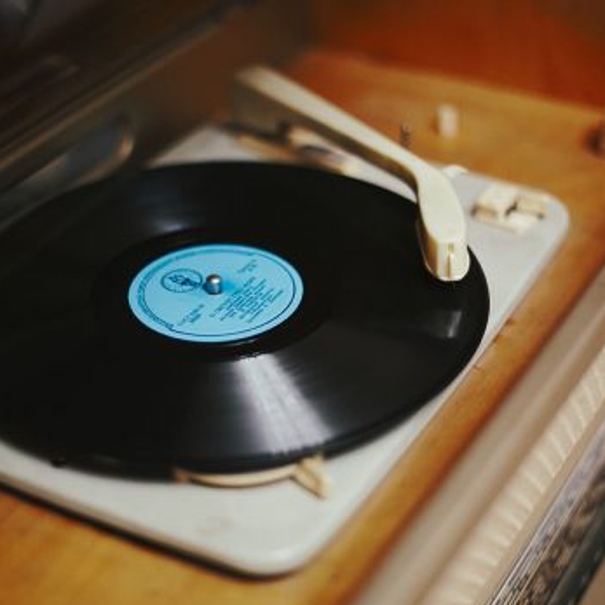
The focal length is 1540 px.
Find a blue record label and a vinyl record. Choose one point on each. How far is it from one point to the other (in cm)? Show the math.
Blue record label: pixel (215, 293), depth ≈ 84.8 cm
Vinyl record: pixel (206, 319), depth ≈ 82.8 cm
Gap in the image plane ≈ 1.5 cm
Depth gap = 84.8 - 82.8 = 2.0 cm
Distance = √(gap in the image plane² + depth gap²) = √(1.5² + 2.0²) = 2.5 cm
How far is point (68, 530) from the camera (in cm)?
76.7
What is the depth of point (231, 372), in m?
0.776
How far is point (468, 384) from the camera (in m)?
0.826
